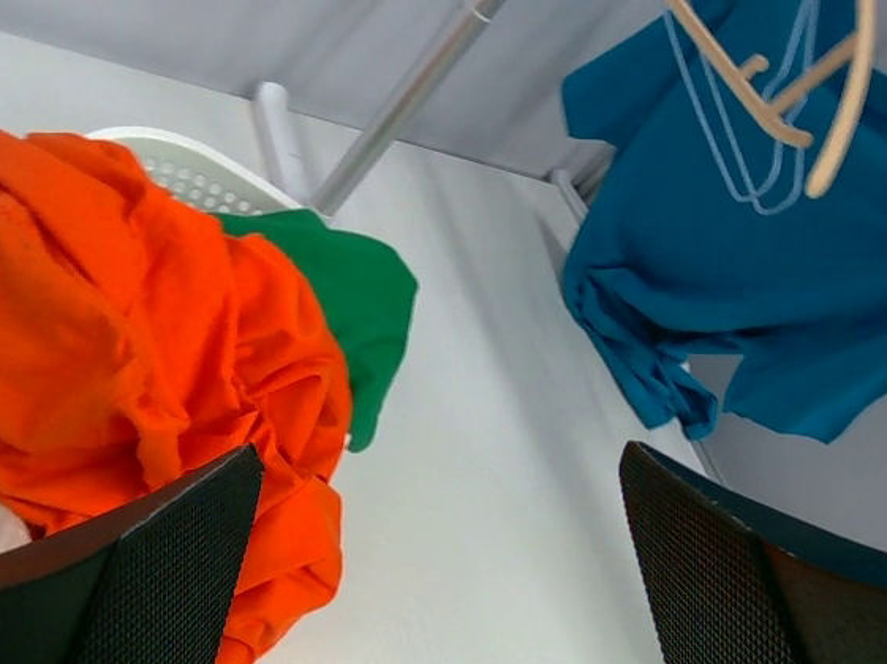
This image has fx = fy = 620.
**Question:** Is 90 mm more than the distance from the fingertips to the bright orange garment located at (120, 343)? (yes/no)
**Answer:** no

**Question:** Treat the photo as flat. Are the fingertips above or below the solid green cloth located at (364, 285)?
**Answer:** below

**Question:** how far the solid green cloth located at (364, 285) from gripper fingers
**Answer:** 300 mm

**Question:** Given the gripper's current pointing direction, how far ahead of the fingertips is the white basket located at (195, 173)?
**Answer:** 327 mm

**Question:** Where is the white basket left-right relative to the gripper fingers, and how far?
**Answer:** left 181 mm

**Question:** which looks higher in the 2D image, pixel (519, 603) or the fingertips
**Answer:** the fingertips

